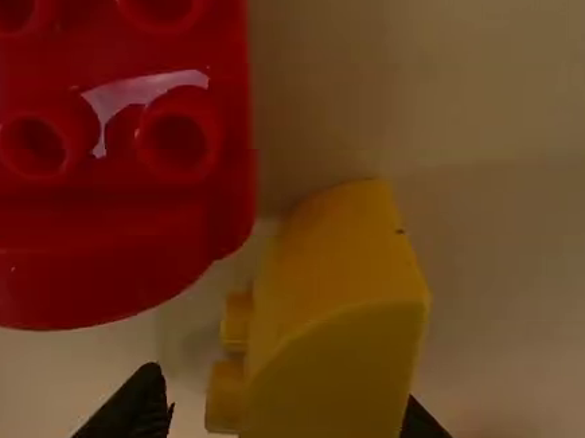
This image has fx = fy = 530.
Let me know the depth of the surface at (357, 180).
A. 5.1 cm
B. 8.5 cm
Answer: B
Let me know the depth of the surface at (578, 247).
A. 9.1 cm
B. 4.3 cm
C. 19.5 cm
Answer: A
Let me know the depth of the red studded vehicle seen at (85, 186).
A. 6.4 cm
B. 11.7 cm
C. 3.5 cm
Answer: A
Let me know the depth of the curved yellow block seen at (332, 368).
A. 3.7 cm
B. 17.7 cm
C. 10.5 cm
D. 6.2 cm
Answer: D
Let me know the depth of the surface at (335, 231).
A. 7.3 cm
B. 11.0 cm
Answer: A
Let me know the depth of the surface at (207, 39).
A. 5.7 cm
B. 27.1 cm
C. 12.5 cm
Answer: A
